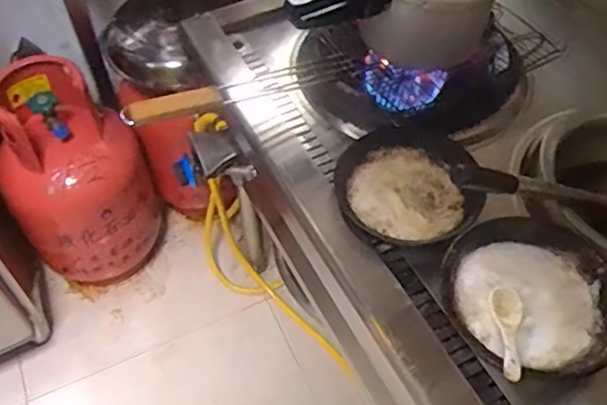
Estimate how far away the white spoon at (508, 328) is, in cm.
66.5
